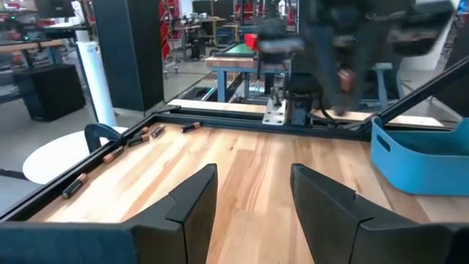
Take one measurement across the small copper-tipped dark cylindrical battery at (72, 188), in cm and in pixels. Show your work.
Actual size ≈ 4.7 cm
Endpoints: (63, 197), (86, 175)
Apparent size = √((86 − 63)² + (197 − 175)²) = 32 px
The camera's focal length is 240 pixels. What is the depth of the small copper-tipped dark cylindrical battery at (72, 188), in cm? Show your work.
Depth = focal length × actual size / apparent size = 240 × 4.7 / 32 = 35.2 cm
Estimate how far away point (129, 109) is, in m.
3.056
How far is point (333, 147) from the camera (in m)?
0.495
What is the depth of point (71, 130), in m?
2.619
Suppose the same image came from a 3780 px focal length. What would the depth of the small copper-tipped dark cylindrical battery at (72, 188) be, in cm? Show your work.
Depth = focal length × actual size / apparent size = 3780 × 4.7 / 32 = 555.2 cm
